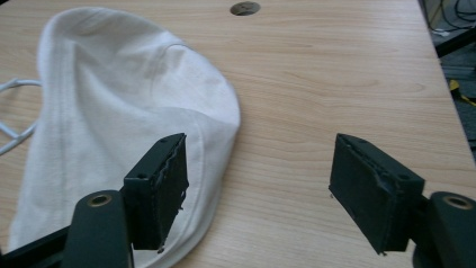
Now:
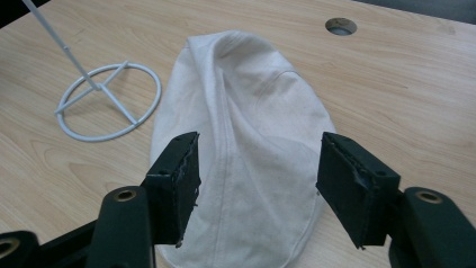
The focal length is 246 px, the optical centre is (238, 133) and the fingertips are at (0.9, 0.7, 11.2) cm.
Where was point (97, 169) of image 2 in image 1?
out of view
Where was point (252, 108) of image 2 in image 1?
[146, 91]
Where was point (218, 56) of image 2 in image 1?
[76, 32]
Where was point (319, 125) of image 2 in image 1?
[216, 92]
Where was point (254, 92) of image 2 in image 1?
[146, 75]
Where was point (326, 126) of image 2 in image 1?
[224, 91]
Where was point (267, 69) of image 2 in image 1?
[151, 46]
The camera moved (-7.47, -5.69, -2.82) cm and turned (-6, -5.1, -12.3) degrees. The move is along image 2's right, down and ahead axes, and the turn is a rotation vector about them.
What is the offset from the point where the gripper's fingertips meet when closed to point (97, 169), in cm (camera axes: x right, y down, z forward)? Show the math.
Match in image 1: out of view, so can't triangulate
Depth by eye ≈ 27.1 cm
Right of the camera ≈ -15.7 cm
Down from the camera ≈ 4.0 cm
From the fingertips = (right, down, depth) − fingertips = (-15.7, 4.0, 27.1) − (0.9, 0.7, 11.2) = (-16.6, 3.3, 15.9) cm
Would the fingertips close on that exact spot? no
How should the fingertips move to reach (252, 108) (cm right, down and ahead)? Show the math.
Match in image 1: (146, 91)
Lens distortion: small
Corrected for the turn = (146, 91) rotated by (6, 5.1, 12.3) degrees = (182, 49)
Shift in x = 182 − 252 = -70 px
Pixels from centre = 182 − 238 = -56 px
Depth = (focal length × move right − pixels from centre × move ahead) ÷ shift = (246 × (-7.47) − (-56) × (-2.82)) ÷ (-70) = (-1837.62 − 157.92) ÷ (-70) = -1995.54 ÷ (-70) = 28.5 cm
Right of the camera = (x − centre x) × depth ÷ focal length = (252 − 238) × 28.5 ÷ 246 = 1.6 cm
Down from the camera = (y − centre y) × depth ÷ focal length = (108 − 133) × 28.5 ÷ 246 = -2.9 cm
From the fingertips = (right, down, depth) − fingertips = (1.6, -2.9, 28.5) − (0.9, 0.7, 11.2) = (0.7, -3.6, 17.3) cm
Would the fingertips close on that exact spot? no
